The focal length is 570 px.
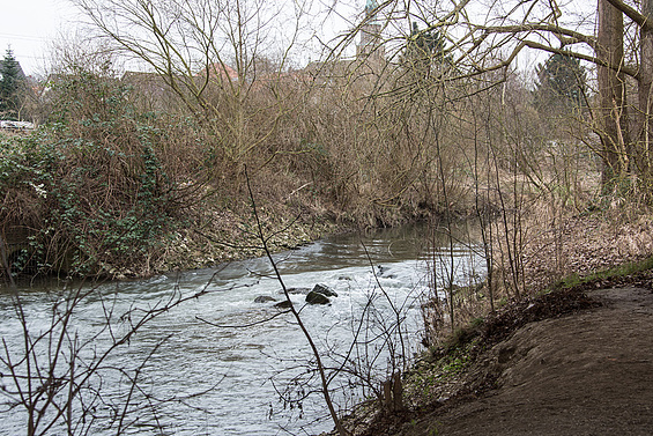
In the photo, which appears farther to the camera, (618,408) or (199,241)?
(199,241)

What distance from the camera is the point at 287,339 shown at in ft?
26.7

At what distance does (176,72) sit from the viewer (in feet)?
57.6

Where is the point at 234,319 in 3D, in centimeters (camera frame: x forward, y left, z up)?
(952, 155, -170)

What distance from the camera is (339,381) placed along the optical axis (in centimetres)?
653

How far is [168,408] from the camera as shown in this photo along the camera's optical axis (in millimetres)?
6027

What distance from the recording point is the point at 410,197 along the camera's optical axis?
70.6ft

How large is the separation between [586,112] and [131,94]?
11.5m

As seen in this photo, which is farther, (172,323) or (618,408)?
(172,323)

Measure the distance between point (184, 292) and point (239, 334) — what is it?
12.4 feet

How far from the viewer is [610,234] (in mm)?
9501

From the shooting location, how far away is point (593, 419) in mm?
3297

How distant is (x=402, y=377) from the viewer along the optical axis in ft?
20.3

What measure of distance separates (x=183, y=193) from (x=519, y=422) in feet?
42.1

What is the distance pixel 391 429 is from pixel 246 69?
15.2 metres

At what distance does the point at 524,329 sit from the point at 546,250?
13.7 feet

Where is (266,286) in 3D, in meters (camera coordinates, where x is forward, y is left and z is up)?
(12.30, 1.30, -1.47)

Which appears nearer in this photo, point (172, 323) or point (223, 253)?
point (172, 323)

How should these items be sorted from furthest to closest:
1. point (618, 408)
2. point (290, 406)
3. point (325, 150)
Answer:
point (325, 150) → point (290, 406) → point (618, 408)

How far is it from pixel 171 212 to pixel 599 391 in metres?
12.9

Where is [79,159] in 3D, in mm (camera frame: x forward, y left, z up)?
(13623, 5915, 1409)

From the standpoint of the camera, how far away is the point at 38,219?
13.0m

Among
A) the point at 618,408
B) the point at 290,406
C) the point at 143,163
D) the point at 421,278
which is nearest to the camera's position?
the point at 618,408
